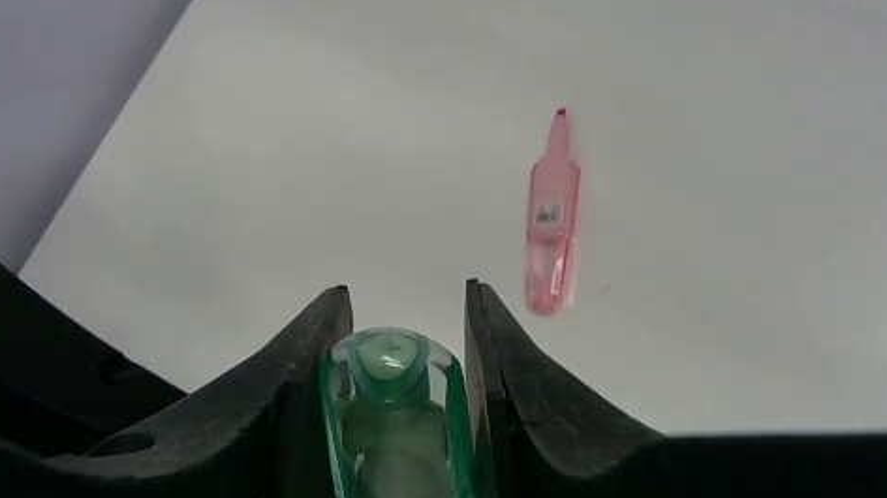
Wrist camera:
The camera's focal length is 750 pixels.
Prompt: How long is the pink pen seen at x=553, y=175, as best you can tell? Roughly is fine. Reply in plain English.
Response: Around 0.12 meters, longest side.

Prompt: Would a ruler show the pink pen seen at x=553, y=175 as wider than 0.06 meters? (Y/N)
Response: N

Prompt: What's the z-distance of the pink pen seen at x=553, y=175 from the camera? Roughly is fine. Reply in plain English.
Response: About 0.41 meters from the camera.

